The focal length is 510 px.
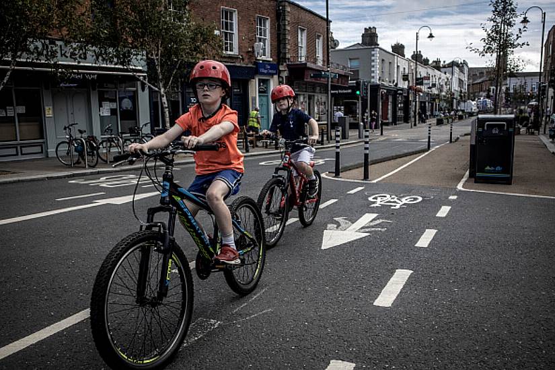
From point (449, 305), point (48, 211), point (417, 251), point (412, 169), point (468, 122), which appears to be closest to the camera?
point (449, 305)

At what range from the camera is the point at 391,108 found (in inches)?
2301

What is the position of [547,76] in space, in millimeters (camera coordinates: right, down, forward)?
(30011, -12087, 56375)

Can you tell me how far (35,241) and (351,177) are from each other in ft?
26.7

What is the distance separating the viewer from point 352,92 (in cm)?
3997

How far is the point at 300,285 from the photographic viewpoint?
4820mm

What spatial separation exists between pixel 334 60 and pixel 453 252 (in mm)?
51502

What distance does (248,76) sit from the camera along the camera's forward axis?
2786 cm

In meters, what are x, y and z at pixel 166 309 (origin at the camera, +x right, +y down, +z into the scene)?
(-0.75, 0.84, 3.41)

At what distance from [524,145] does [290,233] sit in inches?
808

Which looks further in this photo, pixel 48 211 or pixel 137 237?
pixel 48 211

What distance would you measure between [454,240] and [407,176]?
669 cm

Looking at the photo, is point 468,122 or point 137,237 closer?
point 137,237

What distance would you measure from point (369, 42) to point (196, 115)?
5435 centimetres

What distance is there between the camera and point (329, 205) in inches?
355

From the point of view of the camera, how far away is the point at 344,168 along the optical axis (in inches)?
562

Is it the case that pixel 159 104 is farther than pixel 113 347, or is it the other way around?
pixel 159 104

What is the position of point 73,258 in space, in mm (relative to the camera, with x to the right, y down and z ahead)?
(-2293, 828, 5699)

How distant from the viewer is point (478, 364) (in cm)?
326

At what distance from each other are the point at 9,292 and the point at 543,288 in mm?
4905

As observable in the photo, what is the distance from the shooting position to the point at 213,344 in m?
3.55

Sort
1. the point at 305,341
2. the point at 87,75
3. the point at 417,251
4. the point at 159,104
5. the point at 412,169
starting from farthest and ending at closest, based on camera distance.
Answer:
1. the point at 159,104
2. the point at 87,75
3. the point at 412,169
4. the point at 417,251
5. the point at 305,341

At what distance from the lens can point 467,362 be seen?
10.8 feet
